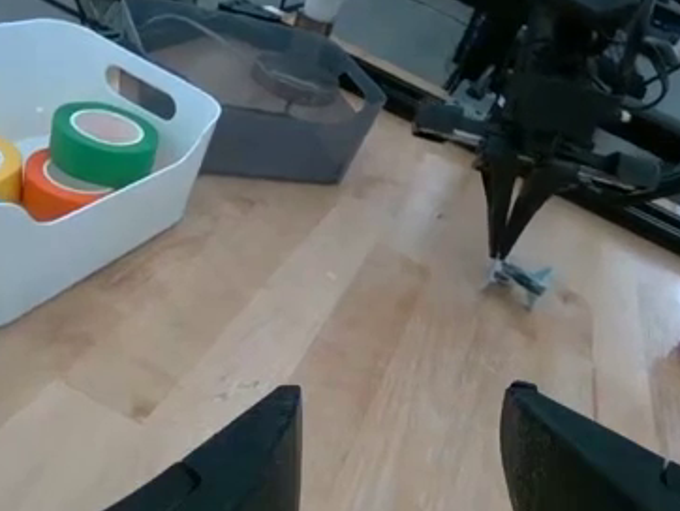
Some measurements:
Give me the side offset to the tape rolls near column 57, row 151, measured from the fingertips. Roughly is fine. Answer: 17 cm to the left.
In the direction the gripper is pointing, how far off is the tape rolls near column 57, row 151? Roughly is fine. Answer: About 25 cm.
Given the wrist camera frame, should the end effector be moved up or down to point directly at the tape rolls near column 57, row 151? Answer: Up.
